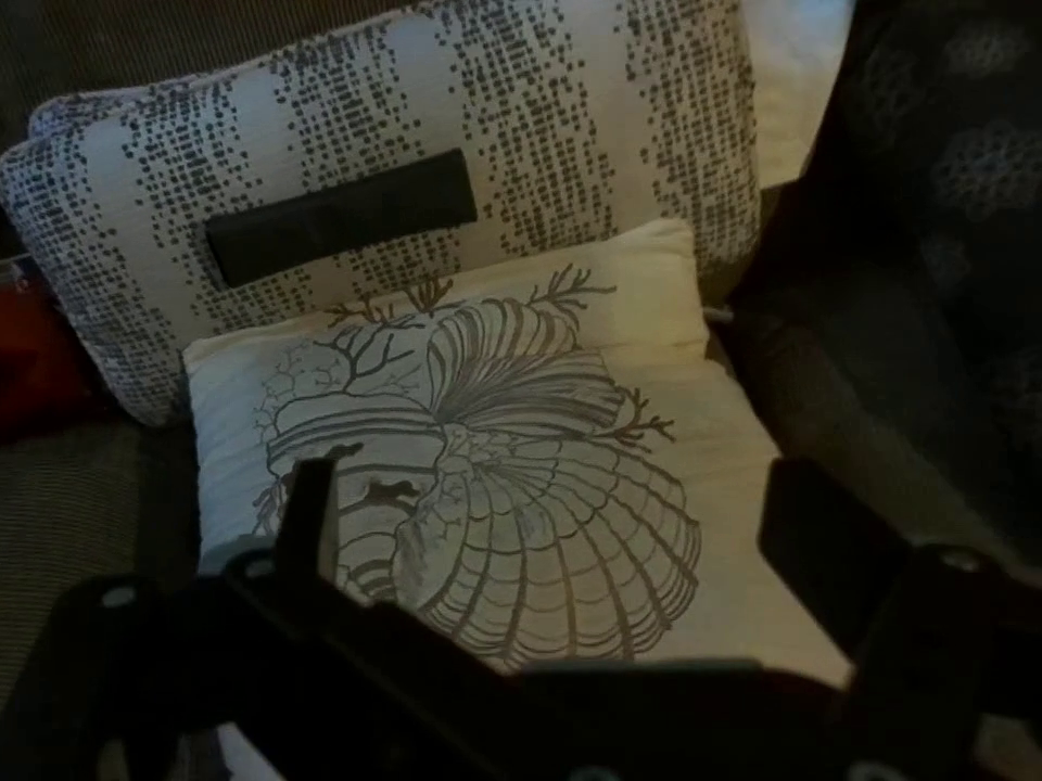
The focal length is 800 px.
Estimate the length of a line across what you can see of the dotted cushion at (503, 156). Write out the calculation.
Physical span ≈ 55.1 cm
Edges: (48, 279), (750, 90)
Apparent span = √((750 − 48)² + (279 − 90)²) = 727 px
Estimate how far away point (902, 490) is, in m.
0.621
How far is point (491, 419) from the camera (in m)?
0.543
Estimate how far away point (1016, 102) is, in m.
0.570
